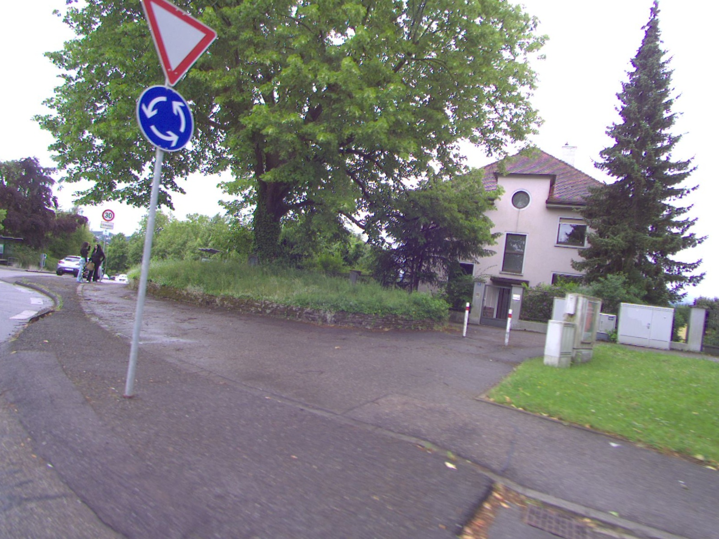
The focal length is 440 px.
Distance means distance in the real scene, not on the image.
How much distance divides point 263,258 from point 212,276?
3.29 metres

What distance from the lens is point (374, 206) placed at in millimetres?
19290

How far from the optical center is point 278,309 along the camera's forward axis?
1230 cm

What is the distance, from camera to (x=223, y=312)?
12724 mm

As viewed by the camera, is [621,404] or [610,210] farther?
[610,210]

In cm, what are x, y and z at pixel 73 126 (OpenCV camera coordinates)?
(-781, -374, 1235)

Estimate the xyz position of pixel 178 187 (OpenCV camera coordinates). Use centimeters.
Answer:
(-509, -222, 1262)

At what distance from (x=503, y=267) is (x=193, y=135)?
75.6ft

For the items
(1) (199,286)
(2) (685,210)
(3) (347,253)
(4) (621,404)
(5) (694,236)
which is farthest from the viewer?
(3) (347,253)

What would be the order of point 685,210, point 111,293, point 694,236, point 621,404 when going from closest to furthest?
1. point 621,404
2. point 111,293
3. point 694,236
4. point 685,210

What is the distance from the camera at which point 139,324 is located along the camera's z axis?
31.1 feet

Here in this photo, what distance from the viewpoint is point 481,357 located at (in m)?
9.55

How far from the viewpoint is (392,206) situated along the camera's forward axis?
1895cm

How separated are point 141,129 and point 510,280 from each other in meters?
22.3

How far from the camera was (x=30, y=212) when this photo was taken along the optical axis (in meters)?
50.6

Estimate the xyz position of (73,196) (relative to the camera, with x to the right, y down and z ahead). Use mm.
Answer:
(-9141, -2252, 14425)

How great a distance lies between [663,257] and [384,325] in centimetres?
1328

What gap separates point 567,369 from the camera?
334 inches

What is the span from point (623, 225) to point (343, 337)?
15.5 m

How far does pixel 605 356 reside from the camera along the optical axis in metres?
10.2

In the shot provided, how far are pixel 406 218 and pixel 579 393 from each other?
45.4 feet

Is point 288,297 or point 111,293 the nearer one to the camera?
point 288,297

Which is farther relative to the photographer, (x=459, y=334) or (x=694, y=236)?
(x=694, y=236)
